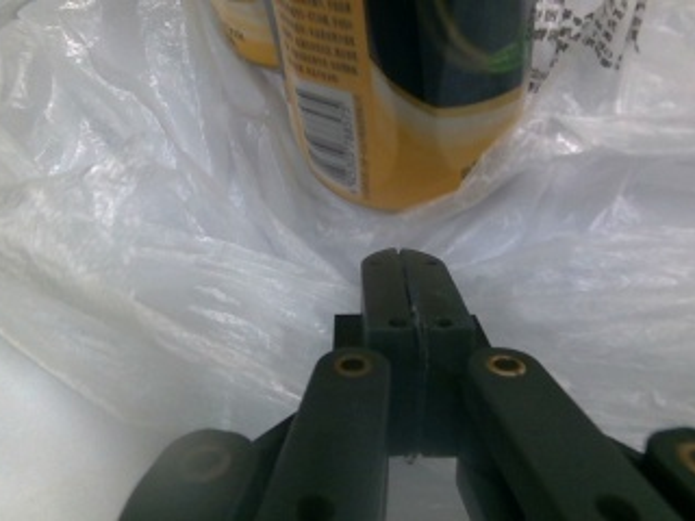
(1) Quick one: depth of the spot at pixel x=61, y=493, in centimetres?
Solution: 11.0 centimetres.
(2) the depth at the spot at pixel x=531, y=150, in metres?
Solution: I'd estimate 0.124 metres.
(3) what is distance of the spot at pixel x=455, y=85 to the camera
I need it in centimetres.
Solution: Depth: 8.5 centimetres.
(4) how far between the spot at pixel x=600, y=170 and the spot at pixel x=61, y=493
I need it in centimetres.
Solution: ~15.5 centimetres
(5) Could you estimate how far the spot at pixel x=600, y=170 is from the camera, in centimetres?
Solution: 12.2 centimetres from the camera.
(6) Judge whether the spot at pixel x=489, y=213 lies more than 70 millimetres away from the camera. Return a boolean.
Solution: True
